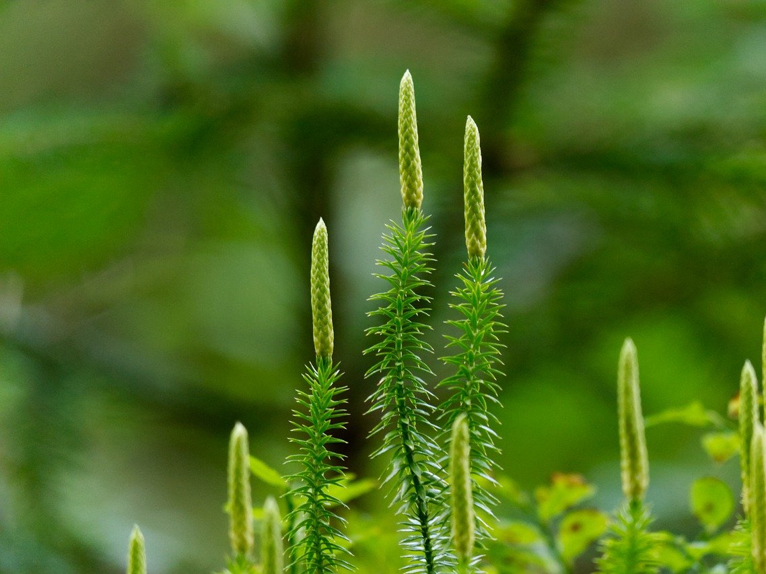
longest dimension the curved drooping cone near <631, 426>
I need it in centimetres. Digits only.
2.7
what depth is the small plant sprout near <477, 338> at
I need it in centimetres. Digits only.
21.9
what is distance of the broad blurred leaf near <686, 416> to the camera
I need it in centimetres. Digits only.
27.3
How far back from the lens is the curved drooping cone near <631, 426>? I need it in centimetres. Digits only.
20.7
